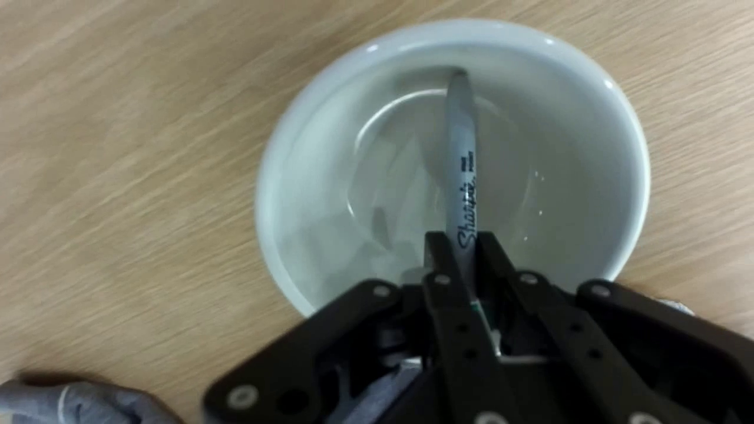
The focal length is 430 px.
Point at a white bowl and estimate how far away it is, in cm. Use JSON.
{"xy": [349, 184], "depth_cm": 19.0}
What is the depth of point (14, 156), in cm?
19.6
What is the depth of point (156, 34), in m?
0.17
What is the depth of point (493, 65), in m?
0.15
